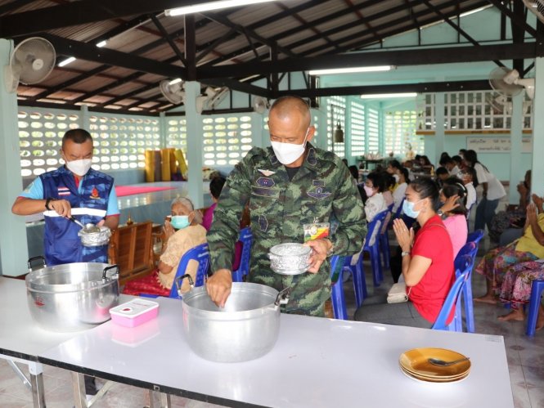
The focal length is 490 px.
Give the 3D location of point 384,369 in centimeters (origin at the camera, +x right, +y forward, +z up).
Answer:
(33, 146, -49)

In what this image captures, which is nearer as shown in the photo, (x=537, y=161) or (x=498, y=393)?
(x=498, y=393)

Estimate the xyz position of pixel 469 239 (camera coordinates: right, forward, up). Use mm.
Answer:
(1584, 3965, -283)

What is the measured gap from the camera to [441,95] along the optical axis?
13920 mm

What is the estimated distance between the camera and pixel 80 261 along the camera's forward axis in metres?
2.66

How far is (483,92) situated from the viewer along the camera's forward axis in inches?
582

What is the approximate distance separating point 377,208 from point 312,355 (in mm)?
4120

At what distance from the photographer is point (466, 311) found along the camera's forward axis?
11.4 feet

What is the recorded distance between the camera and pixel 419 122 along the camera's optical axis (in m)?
15.9

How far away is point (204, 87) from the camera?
13.1 meters

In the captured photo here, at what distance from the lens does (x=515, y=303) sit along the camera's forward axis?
4159mm

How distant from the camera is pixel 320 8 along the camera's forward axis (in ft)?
33.8

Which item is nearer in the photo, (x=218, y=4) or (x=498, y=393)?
(x=498, y=393)

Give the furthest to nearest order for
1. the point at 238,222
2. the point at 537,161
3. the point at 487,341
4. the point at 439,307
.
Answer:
1. the point at 537,161
2. the point at 439,307
3. the point at 238,222
4. the point at 487,341

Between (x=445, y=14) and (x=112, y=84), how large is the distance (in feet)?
29.8

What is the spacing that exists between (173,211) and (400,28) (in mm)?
12330

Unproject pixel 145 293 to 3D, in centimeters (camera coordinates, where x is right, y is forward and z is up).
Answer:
(-88, 340, -63)

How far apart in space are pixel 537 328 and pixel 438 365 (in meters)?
3.13

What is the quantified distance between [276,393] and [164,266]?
84.5 inches

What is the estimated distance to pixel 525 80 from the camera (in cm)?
688

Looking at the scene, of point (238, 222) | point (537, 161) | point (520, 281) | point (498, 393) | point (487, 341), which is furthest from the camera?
point (537, 161)

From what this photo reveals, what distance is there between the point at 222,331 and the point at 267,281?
684mm

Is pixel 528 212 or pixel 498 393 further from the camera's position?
pixel 528 212
